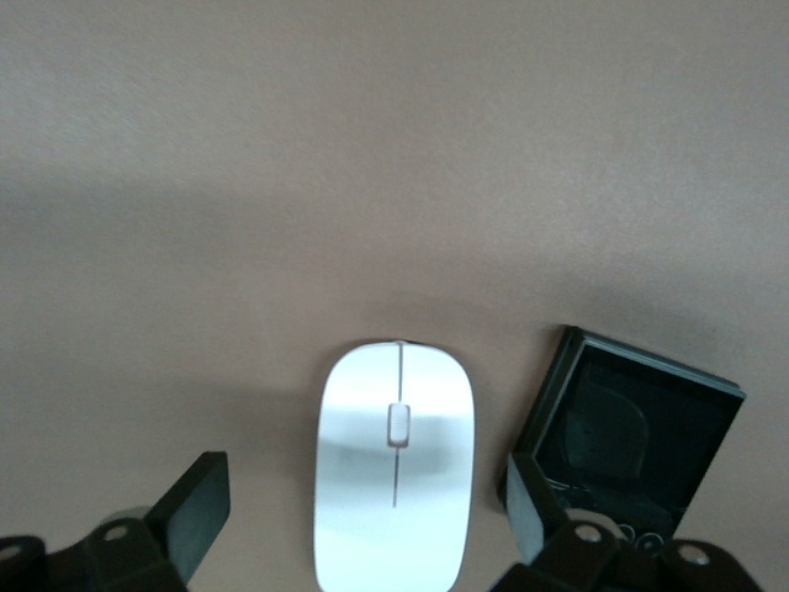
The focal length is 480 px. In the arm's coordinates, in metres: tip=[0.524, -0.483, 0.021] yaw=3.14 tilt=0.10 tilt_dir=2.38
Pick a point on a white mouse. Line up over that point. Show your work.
White mouse: at (395, 463)
Spot straight below the gripper: (368, 480)
Error right in the picture ≈ 0.010 m
Error up in the picture ≈ 0.006 m
Picture right, in the arm's axes = (cos(yaw), sin(yaw)) = (cos(3.14), sin(3.14)) = (-1.000, 0.002)
Picture up, in the arm's axes = (-sin(yaw), cos(yaw)) = (-0.002, -1.000)
Move = error right × picture right + error up × picture up = 0.010 × (-1.000, 0.002) + 0.006 × (-0.002, -1.000) = (-0.010, -0.006) m
New position = tip + move = (0.524, -0.483) + (-0.010, -0.006) = (0.514, -0.489) m
Length of the move = √((-0.010)² + (-0.006)²) = 0.012 m
Already lined up (within 0.02 m)? 0.012 < 0.02, so yes
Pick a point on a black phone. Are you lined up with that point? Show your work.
Black phone: at (629, 432)
Spot straight below the gripper: (368, 480)
Error right in the picture ≈ 0.100 m
Error up in the picture ≈ 0.007 m
Picture right, in the arm's axes = (cos(yaw), sin(yaw)) = (cos(3.14), sin(3.14)) = (-1.000, 0.002)
Picture up, in the arm's axes = (-sin(yaw), cos(yaw)) = (-0.002, -1.000)
Move = error right × picture right + error up × picture up = 0.100 × (-1.000, 0.002) + 0.007 × (-0.002, -1.000) = (-0.100, -0.007) m
New position = tip + move = (0.524, -0.483) + (-0.100, -0.007) = (0.424, -0.490) m
Length of the move = √((-0.100)² + (-0.007)²) = 0.100 m
Lined up (within 0.02 m)? 0.100 ≥ 0.02, so no
